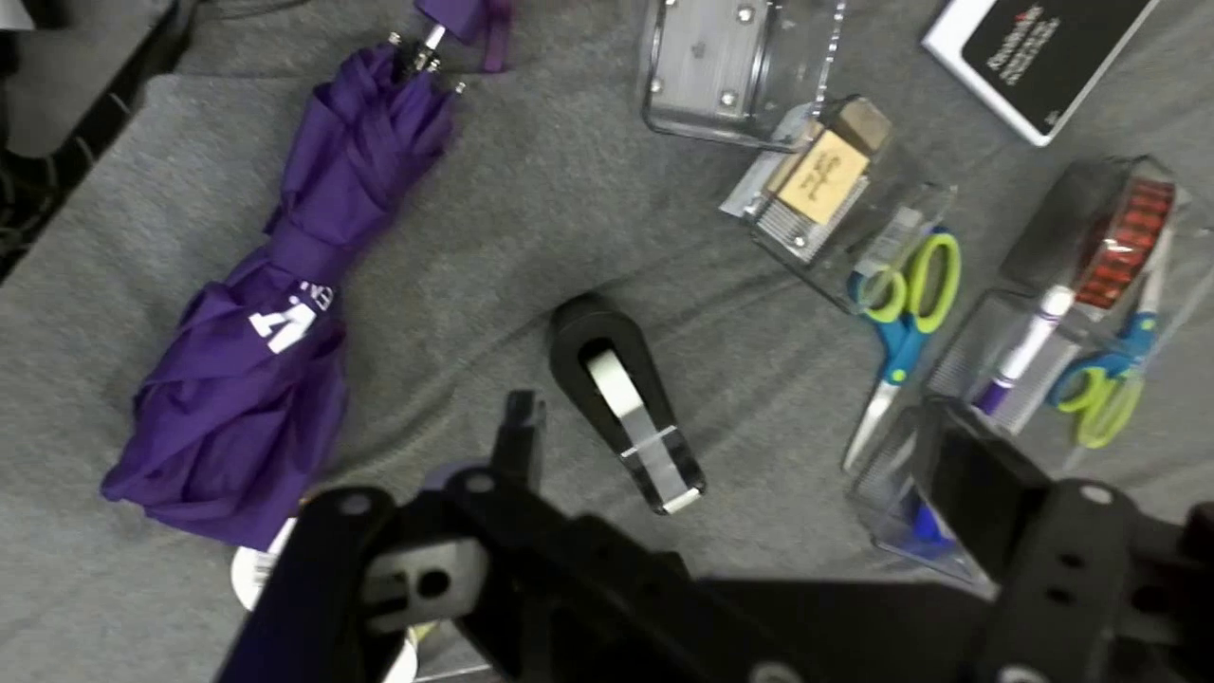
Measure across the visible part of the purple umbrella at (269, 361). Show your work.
True span ≈ 30.5 cm
Edges: (173, 526), (435, 78)
Span in pixels = √((435 - 173)² + (526 - 78)²) = 519 px
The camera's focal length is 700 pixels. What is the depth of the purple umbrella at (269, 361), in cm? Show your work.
Distance from the camera = focal length × true span / span in pixels = 700 × 30.5 / 519 = 41.1 cm
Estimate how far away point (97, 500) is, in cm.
47.8
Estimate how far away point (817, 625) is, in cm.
8.7
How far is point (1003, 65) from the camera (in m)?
0.481
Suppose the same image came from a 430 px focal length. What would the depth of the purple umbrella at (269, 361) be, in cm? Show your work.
Distance from the camera = focal length × true span / span in pixels = 430 × 30.5 / 519 = 25.3 cm
